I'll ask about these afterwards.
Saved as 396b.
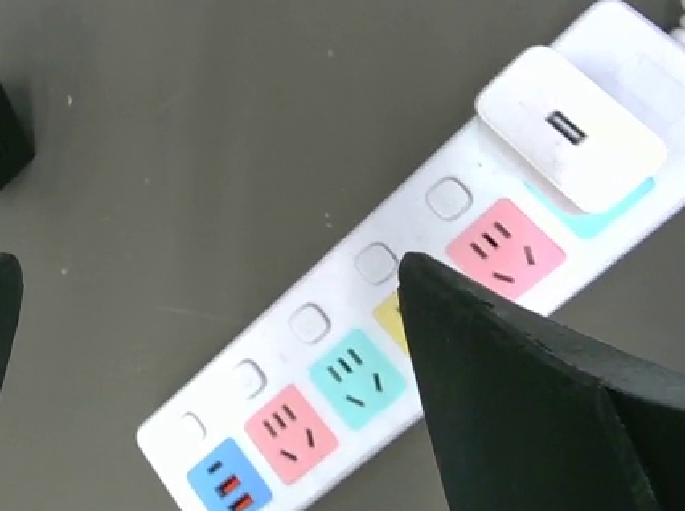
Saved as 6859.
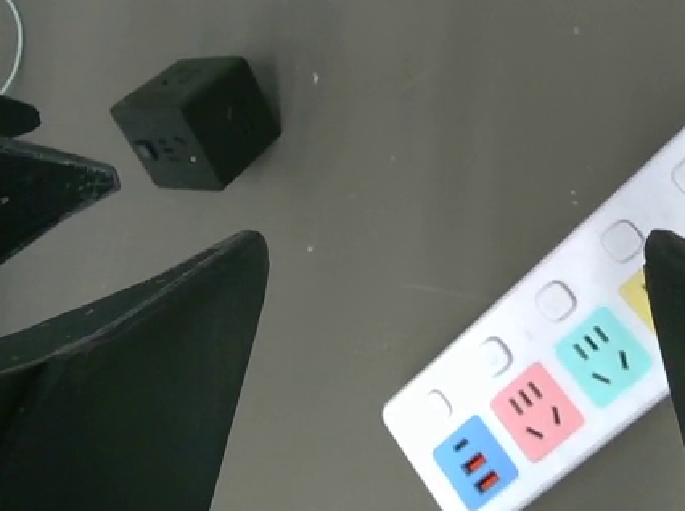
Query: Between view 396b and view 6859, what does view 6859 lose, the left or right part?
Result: Right.
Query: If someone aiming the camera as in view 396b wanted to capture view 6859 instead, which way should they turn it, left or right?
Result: Left.
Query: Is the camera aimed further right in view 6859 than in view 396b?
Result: No.
